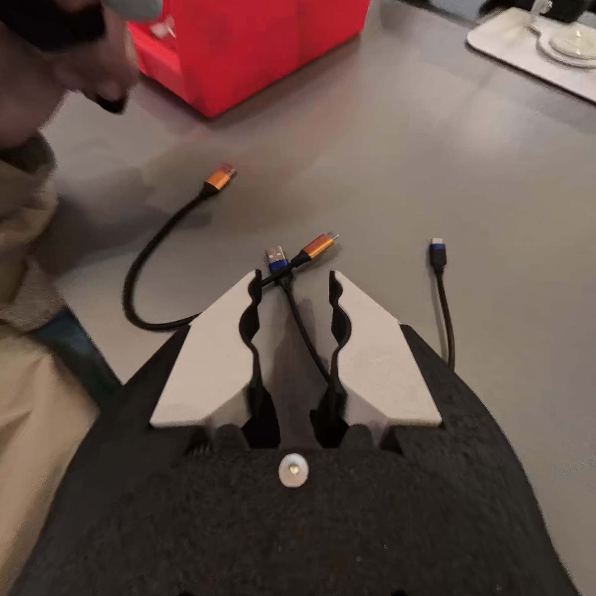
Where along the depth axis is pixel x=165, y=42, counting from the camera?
about 31.6 centimeters

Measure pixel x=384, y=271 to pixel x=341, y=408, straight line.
about 14.0 centimeters

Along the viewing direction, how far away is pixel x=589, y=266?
about 19.6 centimeters

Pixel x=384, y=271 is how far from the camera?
about 19.1 centimeters

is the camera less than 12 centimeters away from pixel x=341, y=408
yes

